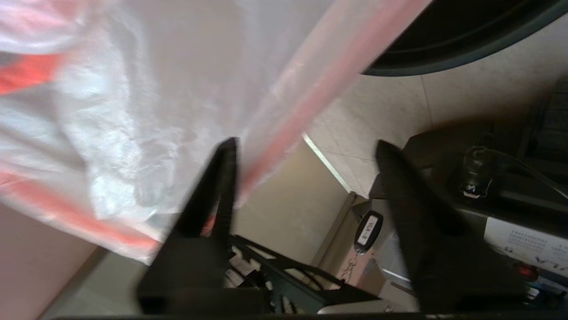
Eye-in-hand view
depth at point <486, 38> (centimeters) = 14.5
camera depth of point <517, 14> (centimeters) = 13.6
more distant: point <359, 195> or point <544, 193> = point <359, 195>
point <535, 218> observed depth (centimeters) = 28.6
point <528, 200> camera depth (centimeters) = 29.5
